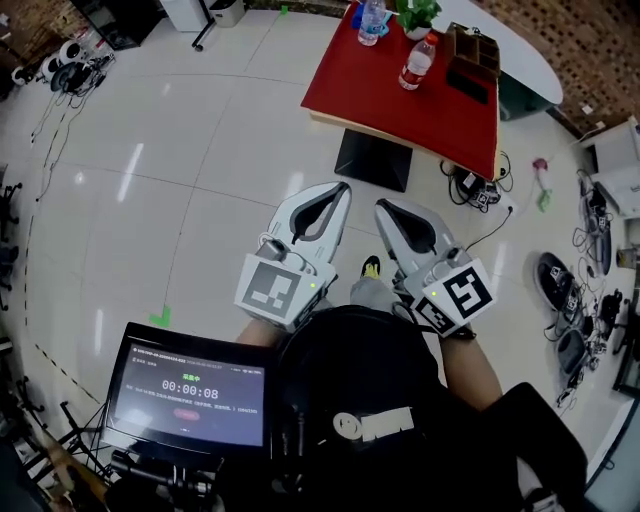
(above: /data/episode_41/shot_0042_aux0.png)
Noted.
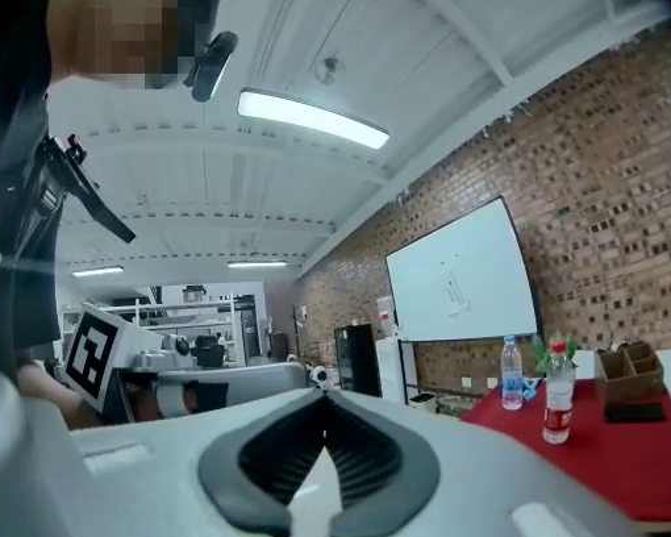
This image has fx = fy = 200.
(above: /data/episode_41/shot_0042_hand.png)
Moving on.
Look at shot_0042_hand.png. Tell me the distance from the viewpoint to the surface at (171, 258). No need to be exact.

3.6 m.

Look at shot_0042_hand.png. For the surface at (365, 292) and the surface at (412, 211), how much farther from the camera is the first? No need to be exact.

0.7 m.

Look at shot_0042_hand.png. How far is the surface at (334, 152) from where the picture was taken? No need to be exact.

2.2 m.

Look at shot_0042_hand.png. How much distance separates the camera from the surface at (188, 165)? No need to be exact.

1.8 m.

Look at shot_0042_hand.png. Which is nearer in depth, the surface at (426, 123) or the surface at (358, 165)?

The surface at (426, 123).

